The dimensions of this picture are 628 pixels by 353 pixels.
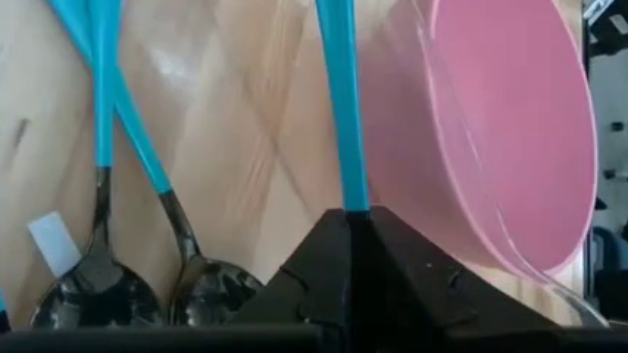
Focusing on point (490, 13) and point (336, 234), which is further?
point (490, 13)

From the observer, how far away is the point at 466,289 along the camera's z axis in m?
0.07

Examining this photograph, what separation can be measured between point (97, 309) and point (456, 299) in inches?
4.41

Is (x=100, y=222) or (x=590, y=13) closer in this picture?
(x=100, y=222)

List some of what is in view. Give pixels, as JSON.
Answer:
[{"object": "blue-handled spoon", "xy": [330, 40]}]

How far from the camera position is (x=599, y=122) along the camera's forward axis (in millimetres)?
2586

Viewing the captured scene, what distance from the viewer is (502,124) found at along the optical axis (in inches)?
10.81

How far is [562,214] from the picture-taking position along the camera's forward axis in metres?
0.24

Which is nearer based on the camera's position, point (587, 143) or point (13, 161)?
point (13, 161)

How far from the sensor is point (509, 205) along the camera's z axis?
0.825 feet

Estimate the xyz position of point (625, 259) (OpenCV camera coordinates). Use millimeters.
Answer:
(820, 218, 1253)

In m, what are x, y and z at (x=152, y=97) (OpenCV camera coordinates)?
(-0.059, -0.029, 0.171)

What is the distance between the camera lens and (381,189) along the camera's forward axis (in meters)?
0.20

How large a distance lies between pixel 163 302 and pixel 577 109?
0.749 ft

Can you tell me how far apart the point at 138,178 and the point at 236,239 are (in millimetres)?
44

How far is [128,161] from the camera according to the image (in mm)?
163

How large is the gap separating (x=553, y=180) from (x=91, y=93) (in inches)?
8.82

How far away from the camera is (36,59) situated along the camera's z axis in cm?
14.7
